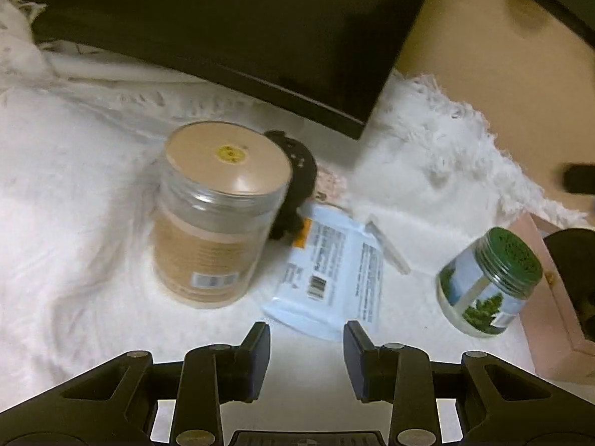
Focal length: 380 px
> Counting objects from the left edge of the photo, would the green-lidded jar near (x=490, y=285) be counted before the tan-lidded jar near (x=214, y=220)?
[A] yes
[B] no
B
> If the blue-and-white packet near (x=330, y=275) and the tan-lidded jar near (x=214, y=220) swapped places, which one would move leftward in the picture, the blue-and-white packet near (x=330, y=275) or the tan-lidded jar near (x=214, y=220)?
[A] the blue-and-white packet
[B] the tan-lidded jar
A
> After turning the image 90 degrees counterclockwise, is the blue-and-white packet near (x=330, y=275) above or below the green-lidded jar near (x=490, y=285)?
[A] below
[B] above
A
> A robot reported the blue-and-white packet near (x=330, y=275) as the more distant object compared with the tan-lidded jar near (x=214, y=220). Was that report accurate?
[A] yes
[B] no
A
